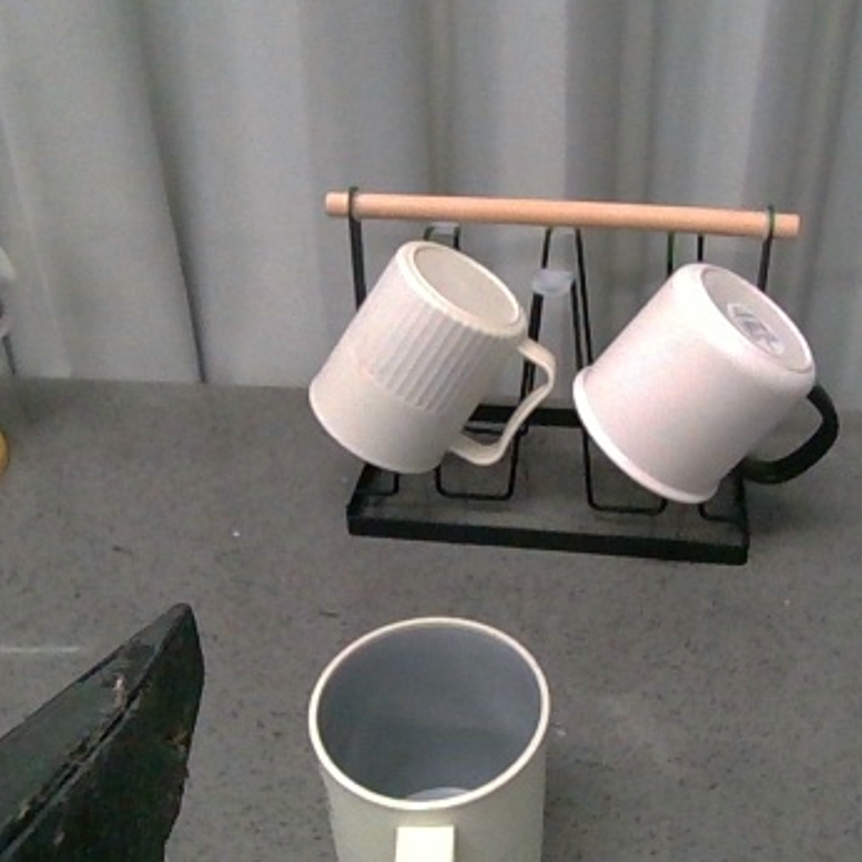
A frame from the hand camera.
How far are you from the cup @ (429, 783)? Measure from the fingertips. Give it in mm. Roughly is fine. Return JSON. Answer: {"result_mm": 344}
